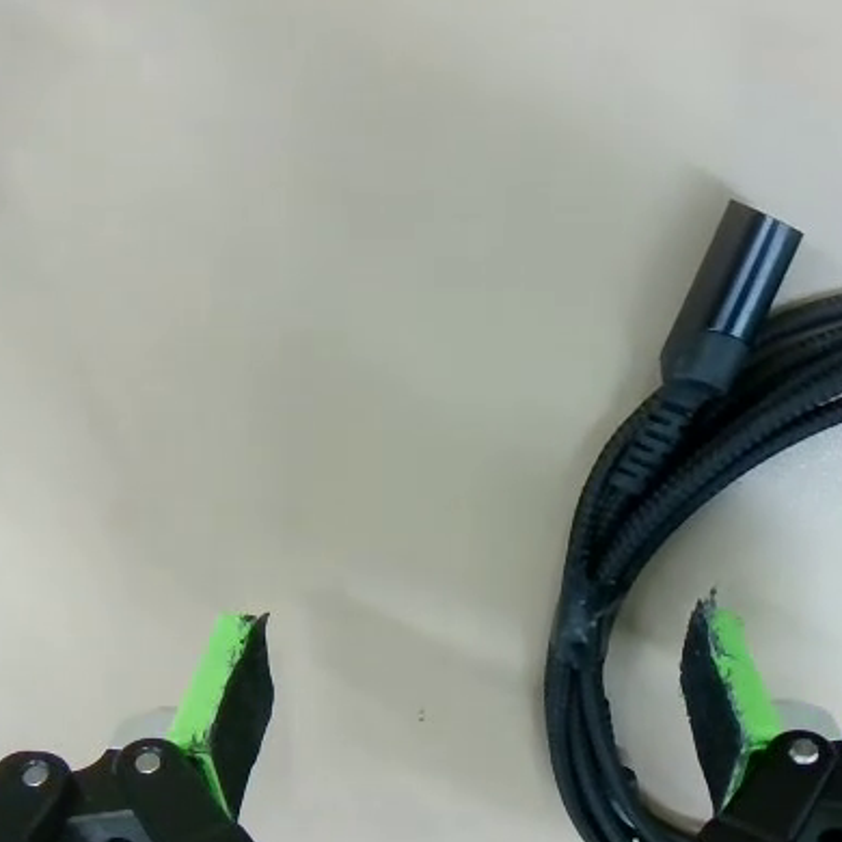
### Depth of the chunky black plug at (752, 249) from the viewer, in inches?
The chunky black plug at (752, 249) sits about 4.7 inches away.

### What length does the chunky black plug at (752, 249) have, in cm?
Around 3.0 centimeters, longest side.

